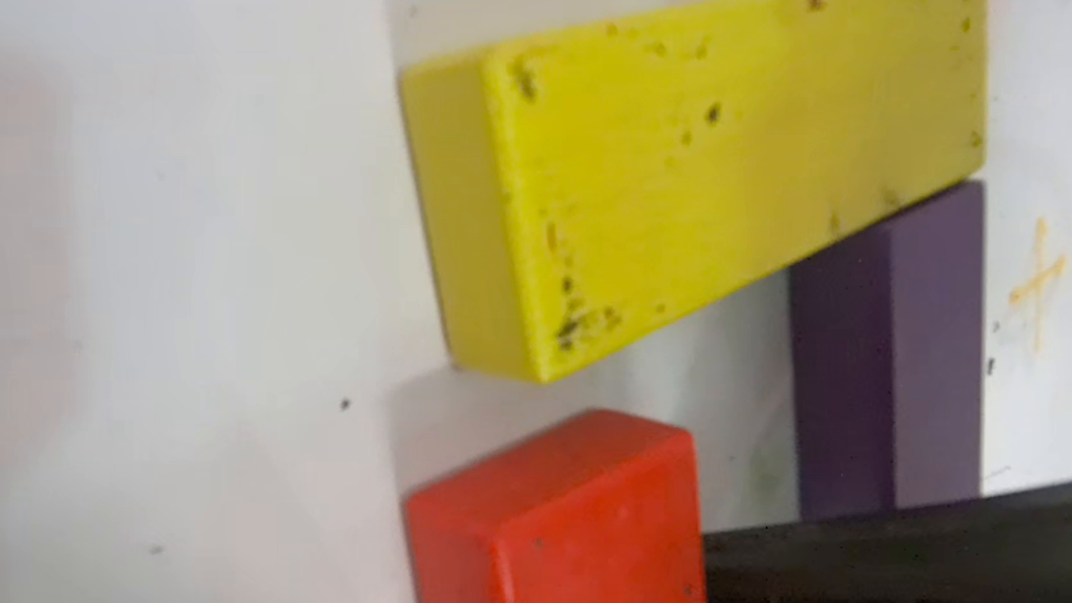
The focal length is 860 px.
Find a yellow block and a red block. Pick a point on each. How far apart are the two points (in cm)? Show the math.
Yellow block: pixel (637, 158), depth ~ 8.2 cm
Red block: pixel (561, 534), depth ~ 8.3 cm
Gap in the image plane ~ 3.5 cm
Depth gap = 8.3 - 8.2 = 0.1 cm
Straight-line distance = sqrt(gap in the image plane**2 + depth gap**2) = sqrt(3.5**2 + 0.1**2) = 3.5 cm
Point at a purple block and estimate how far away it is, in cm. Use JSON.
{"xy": [883, 301], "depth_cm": 11.5}
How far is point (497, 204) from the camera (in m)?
0.076
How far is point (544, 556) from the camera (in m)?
0.082
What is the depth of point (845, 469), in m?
0.126
